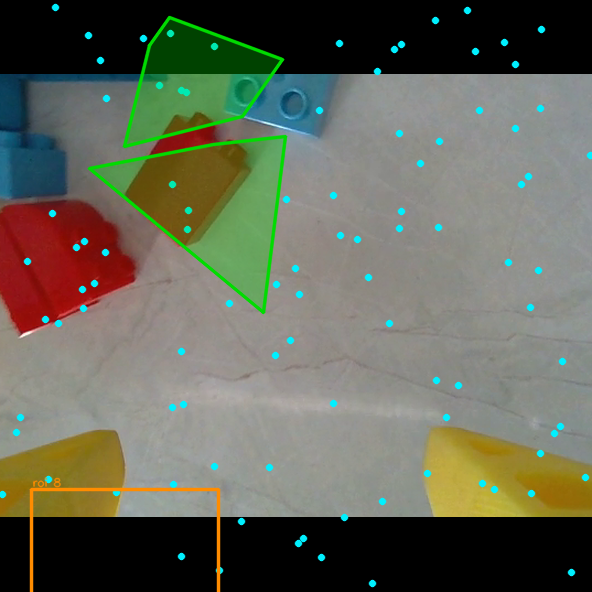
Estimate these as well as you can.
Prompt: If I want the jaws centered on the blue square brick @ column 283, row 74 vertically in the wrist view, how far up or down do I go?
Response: 73 millimeters up

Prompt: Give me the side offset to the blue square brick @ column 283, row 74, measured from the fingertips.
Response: 4 millimeters to the right

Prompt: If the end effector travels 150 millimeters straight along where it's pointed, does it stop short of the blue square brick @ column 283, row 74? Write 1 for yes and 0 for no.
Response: 0

